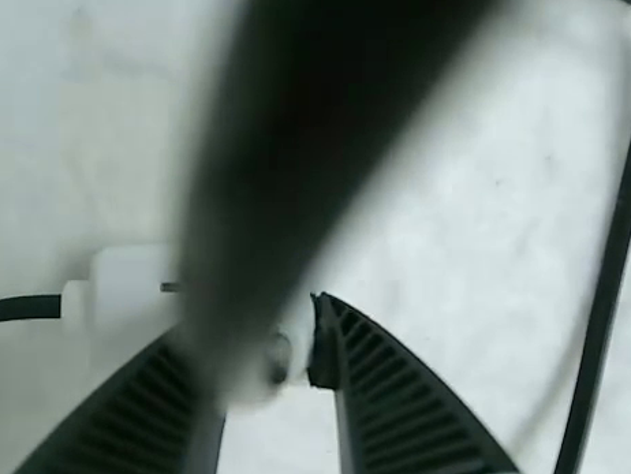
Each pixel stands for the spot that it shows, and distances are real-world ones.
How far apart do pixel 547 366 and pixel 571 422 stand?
0.014 meters

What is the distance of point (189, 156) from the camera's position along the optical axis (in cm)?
12.3

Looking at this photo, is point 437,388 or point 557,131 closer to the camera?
point 437,388

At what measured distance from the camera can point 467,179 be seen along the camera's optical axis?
12.4 centimetres

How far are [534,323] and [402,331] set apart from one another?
27 mm

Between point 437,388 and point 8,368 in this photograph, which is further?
point 8,368

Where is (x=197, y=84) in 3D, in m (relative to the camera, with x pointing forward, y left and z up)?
(0.121, 0.023, 0.030)

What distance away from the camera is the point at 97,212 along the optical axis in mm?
124

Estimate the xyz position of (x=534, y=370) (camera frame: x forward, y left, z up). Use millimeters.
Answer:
(130, -46, -28)

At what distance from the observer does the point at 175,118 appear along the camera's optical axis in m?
0.122

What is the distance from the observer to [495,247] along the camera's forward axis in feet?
0.413

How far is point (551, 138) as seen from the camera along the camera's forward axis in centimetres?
12.2

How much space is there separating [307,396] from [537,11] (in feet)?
0.292

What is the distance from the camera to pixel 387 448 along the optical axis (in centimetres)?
8.8

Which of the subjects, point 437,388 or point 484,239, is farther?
point 484,239

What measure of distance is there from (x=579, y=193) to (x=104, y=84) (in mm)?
96

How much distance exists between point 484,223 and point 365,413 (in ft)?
0.163

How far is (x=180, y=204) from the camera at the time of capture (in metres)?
0.124

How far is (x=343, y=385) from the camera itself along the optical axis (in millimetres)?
105

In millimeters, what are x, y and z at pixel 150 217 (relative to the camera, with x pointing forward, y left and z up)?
(125, 33, 4)
